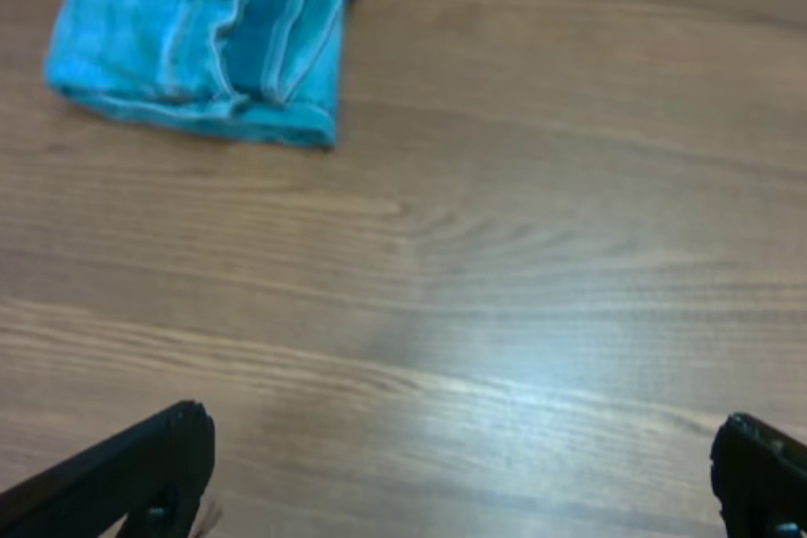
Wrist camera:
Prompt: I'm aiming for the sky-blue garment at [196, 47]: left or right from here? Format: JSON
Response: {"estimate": "left"}

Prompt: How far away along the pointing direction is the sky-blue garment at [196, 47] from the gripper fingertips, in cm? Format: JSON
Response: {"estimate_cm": 30.2}

